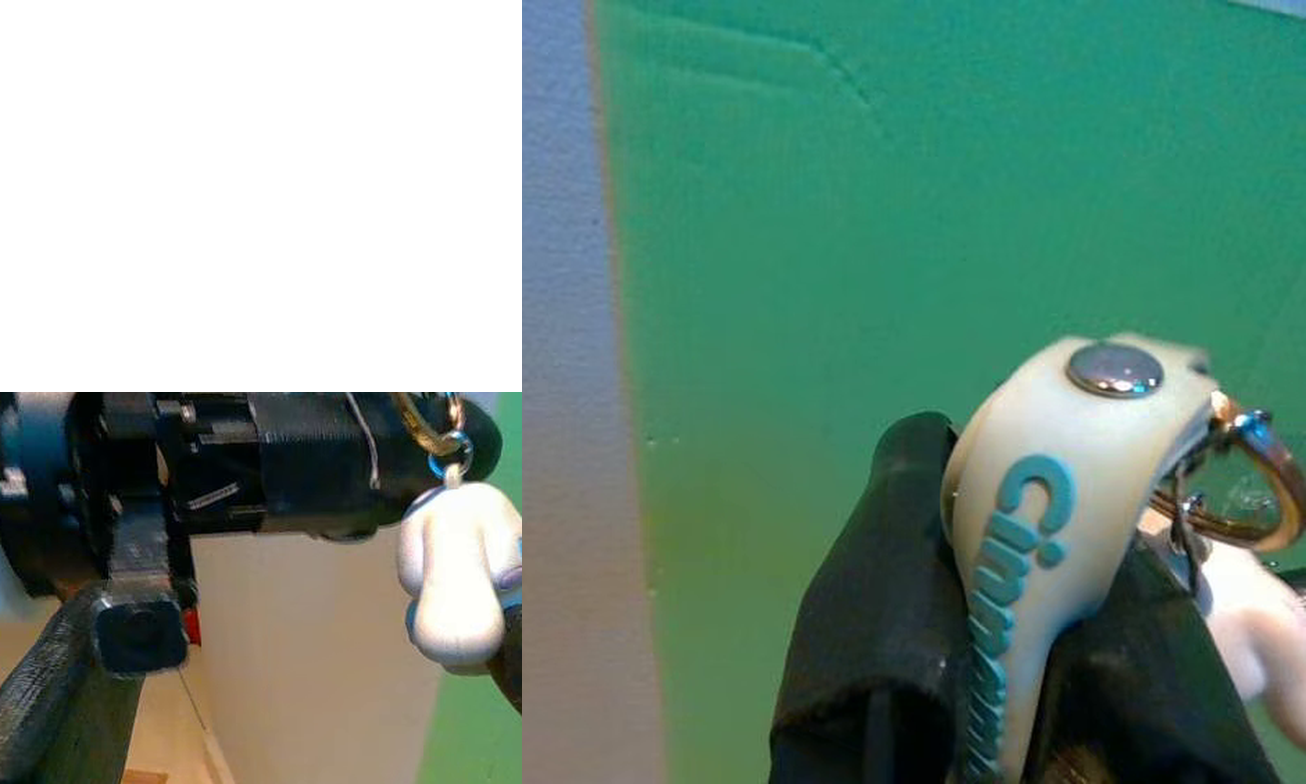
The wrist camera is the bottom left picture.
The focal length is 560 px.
**Which has the larger distance to the camera, the charm at (464, 580) or point (332, 509)?**
Point (332, 509)

**Camera distance of point (439, 774)?**
About 32.2 centimeters

**Depth reading at point (277, 506)?**
About 11.8 centimeters

**Give me the depth of point (100, 421).**
About 11.0 centimeters

**Length of the straight line joining point (32, 591) and the charm at (464, 580)?**
About 8.9 centimeters

**Say which is more distant from the camera: point (263, 519) or point (475, 656).**
Point (263, 519)

**how far away is point (32, 591) from the camera in this shot**
About 11.9 centimeters

